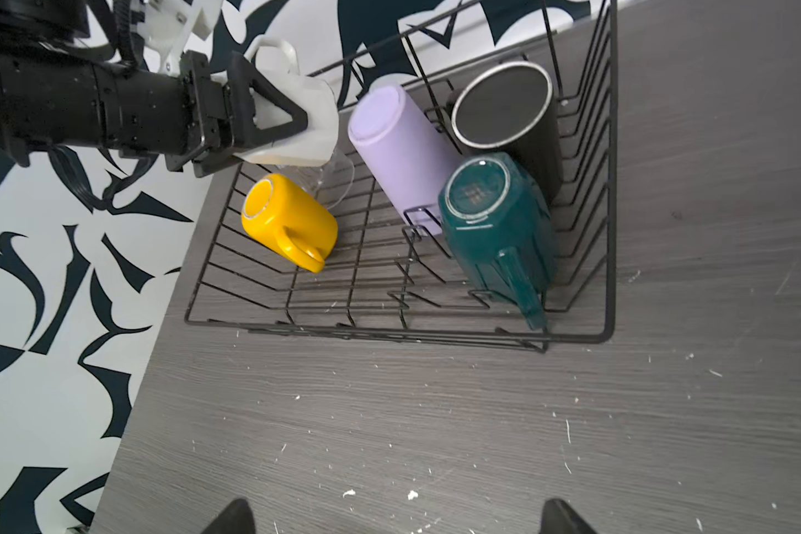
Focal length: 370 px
**If the dark-green mug located at x=494, y=206 were mistakenly moved to exactly where the yellow mug located at x=287, y=222 is, would it shift to the right or left?**
left

**To get the yellow mug located at x=287, y=222 sharp after focusing on the dark-green mug located at x=494, y=206, would the focus have to move closer in?**
no

**Sliding the yellow mug located at x=287, y=222 away from the dark-green mug located at x=494, y=206? Push it left or right, as the camera sees it?**
left

**Would a student be correct in claiming the camera is closer to the dark-green mug located at x=494, y=206 than to the white mug located at x=306, y=148?**
yes

